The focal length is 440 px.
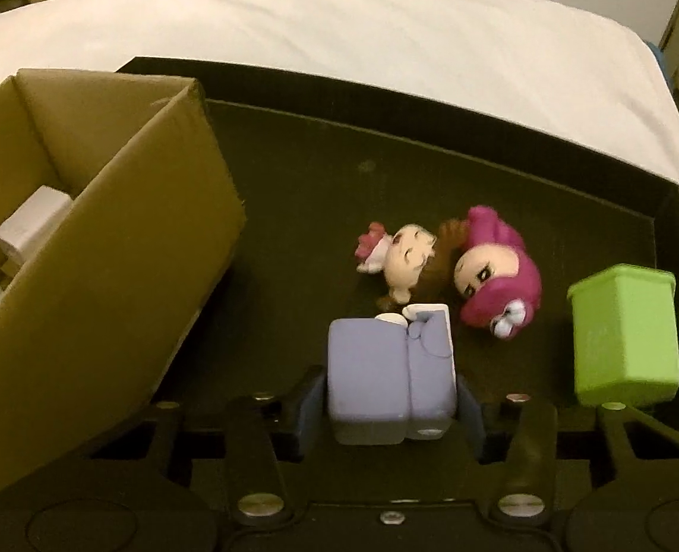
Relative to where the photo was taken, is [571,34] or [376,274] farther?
[571,34]

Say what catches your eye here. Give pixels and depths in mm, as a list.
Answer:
- pink bow (401, 259): 194 mm
- green cube container (627, 333): 149 mm
- tray (321, 164): 270 mm
- magenta doll (499, 274): 183 mm
- lavender block toy (389, 369): 121 mm
- box (101, 235): 125 mm

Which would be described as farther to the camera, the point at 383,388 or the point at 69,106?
the point at 69,106

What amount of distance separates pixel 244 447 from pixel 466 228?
157 millimetres

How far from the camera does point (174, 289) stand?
167 mm

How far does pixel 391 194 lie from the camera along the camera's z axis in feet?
0.83

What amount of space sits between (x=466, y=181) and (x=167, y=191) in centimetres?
18.0

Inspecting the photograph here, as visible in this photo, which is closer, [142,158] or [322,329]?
[142,158]

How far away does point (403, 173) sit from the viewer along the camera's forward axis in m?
0.26

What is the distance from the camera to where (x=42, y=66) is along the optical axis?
387mm

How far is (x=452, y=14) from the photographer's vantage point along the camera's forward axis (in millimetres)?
378

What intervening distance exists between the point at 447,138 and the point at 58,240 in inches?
9.08

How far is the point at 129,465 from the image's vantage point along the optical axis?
0.208 ft

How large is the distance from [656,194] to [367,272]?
0.19 m

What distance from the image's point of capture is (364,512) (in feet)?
0.18

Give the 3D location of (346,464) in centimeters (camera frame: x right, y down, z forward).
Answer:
(0.1, 7.9, 17.4)

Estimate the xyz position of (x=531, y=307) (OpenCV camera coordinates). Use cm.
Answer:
(8.2, 1.4, 17.8)

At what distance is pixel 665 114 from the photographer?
0.28 metres
